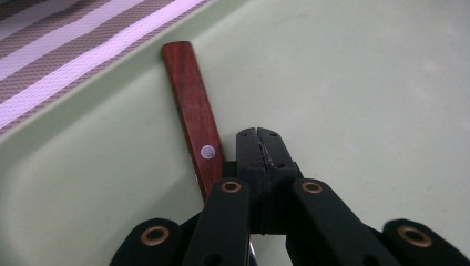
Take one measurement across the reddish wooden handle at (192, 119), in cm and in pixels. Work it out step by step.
Actual span ≈ 1.5 cm
Endpoints: (182, 123), (212, 114)
Apparent span = √((212 − 182)² + (123 − 114)²) = 31 px
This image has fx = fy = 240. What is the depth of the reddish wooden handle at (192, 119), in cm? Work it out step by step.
Distance = focal length × actual span / apparent span = 240 × 1.5 / 31 = 11.6 cm
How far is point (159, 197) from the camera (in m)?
0.104
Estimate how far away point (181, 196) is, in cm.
10.5
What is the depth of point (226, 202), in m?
0.063
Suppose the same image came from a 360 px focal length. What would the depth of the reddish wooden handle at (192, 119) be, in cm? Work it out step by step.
Distance = focal length × actual span / apparent span = 360 × 1.5 / 31 = 17.4 cm
